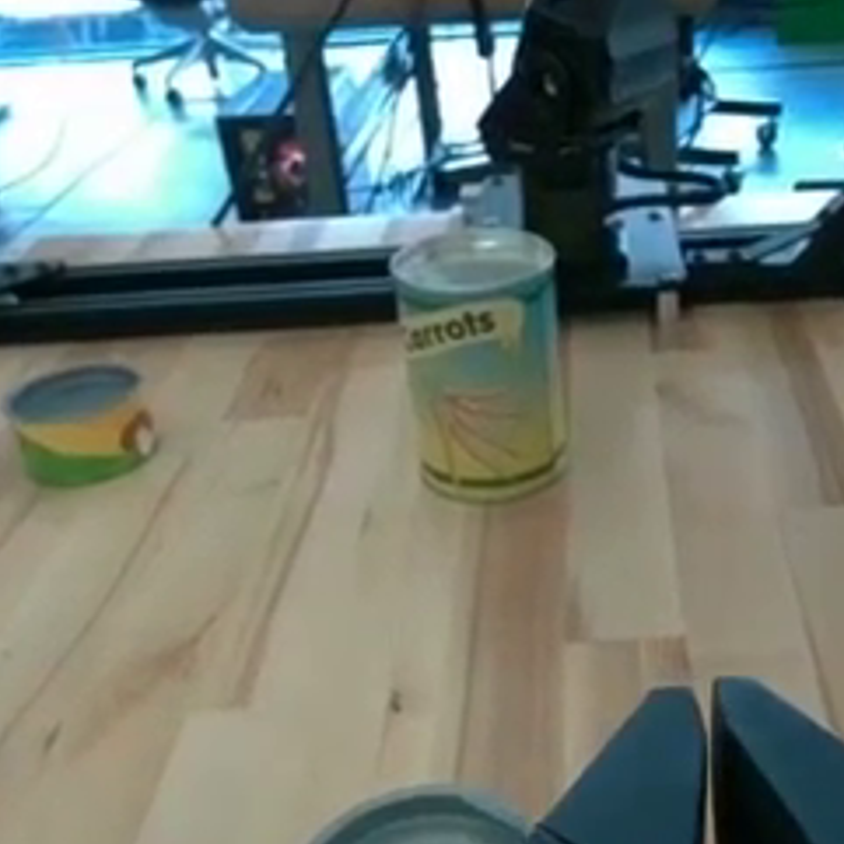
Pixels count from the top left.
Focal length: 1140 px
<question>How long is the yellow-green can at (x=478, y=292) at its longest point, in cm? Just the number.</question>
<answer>11.5</answer>
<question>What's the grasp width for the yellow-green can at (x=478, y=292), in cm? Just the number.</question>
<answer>6.2</answer>
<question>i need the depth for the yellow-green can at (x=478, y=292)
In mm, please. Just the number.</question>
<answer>443</answer>
